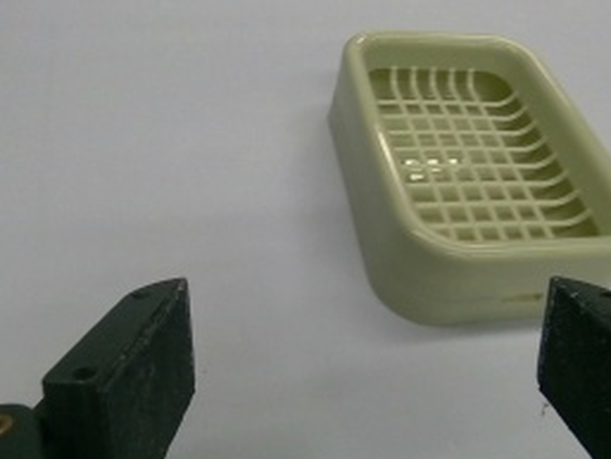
(1) Tell me how wide the soap dish is. Measure in metres. Digits only.
Solution: 0.091
